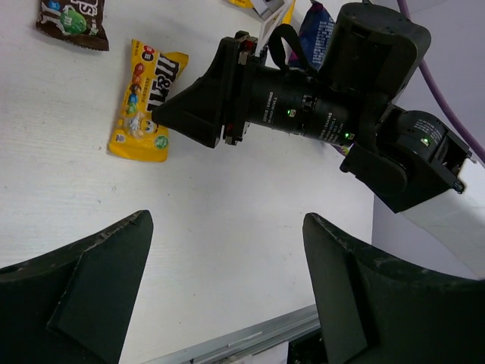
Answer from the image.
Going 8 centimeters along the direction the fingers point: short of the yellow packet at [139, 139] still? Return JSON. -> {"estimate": true}
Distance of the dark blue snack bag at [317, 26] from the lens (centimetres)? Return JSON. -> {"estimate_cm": 47.8}
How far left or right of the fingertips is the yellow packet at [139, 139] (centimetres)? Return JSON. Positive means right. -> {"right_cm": -10.3}
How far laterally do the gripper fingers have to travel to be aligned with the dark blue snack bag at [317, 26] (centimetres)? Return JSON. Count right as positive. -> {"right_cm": 13.2}
